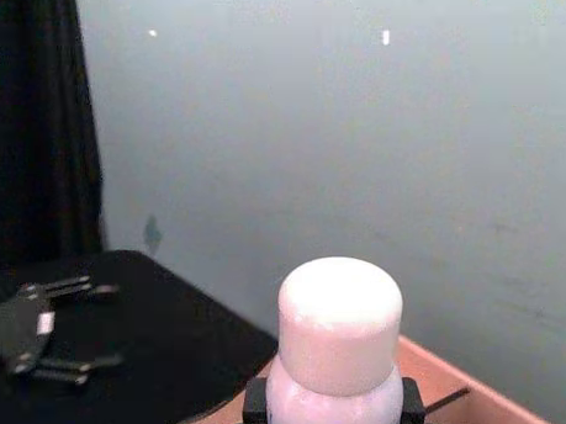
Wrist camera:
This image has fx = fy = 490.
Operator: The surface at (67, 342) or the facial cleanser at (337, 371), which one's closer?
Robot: facial cleanser at (337, 371)
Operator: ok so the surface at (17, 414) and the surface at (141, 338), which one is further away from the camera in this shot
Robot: surface at (141, 338)
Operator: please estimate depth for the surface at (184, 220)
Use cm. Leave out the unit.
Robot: 77.4
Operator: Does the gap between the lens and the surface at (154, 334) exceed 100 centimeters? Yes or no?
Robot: no
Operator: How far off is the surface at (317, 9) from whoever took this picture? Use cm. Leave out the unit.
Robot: 48.3
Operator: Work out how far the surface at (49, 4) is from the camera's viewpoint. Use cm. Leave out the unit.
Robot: 89.2
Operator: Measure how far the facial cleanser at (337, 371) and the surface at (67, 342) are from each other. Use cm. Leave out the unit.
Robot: 57.7
